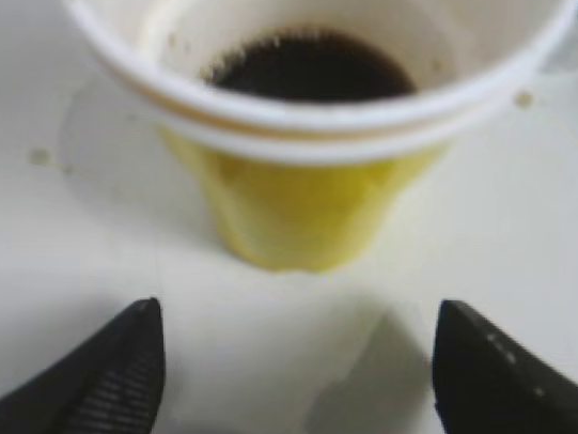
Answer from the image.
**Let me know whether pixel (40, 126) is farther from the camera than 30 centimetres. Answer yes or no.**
No.

